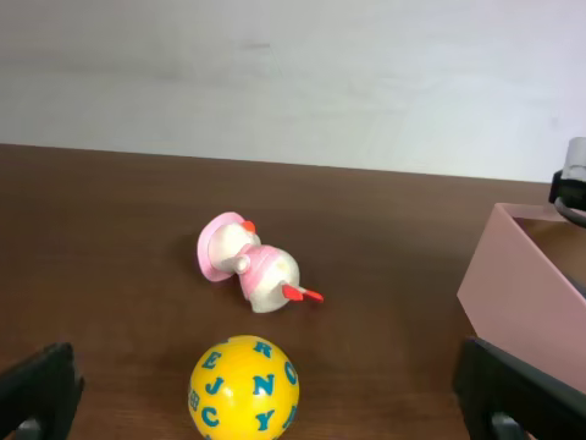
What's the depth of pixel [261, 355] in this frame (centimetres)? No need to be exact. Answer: about 23 centimetres
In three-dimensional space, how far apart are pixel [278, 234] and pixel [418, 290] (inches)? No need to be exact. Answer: about 6 inches
